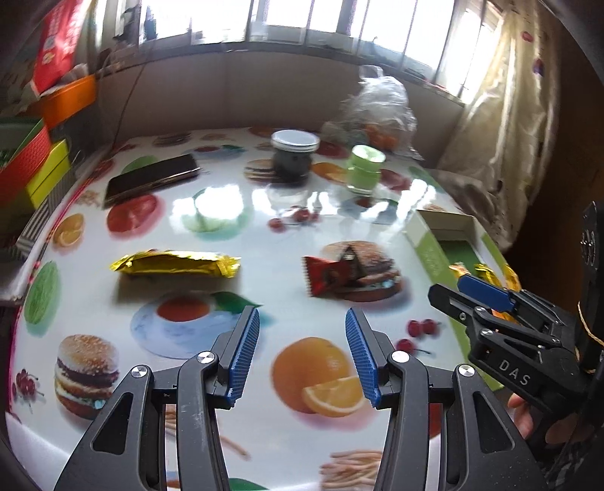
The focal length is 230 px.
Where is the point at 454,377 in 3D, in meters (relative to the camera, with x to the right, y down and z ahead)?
(0.057, 0.046, 0.063)

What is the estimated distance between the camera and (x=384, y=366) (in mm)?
73

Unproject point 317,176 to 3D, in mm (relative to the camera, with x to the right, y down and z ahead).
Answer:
(28, -125, 364)

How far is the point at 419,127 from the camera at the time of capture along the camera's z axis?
23.25 inches

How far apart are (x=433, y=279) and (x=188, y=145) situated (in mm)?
483

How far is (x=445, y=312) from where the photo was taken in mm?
139

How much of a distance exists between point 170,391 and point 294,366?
0.123m

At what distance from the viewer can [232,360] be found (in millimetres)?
76

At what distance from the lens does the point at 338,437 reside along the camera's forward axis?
0.442 feet

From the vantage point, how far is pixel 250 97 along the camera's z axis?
0.458 m

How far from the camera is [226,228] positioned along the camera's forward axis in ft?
0.845

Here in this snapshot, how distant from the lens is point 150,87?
0.354m

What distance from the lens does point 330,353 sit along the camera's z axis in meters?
0.182

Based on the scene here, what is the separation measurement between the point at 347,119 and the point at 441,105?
416mm

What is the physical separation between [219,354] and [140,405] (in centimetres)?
3.8

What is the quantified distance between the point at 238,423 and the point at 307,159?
1.127ft

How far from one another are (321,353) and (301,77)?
578 millimetres

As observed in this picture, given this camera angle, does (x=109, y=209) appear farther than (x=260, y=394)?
Yes

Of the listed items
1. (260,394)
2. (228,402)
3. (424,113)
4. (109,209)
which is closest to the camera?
(228,402)

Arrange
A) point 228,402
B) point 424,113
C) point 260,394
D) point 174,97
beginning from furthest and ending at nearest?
point 424,113
point 174,97
point 260,394
point 228,402

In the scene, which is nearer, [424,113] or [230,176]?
[230,176]

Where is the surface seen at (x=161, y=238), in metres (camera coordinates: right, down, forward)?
(-0.160, -0.017, 0.232)
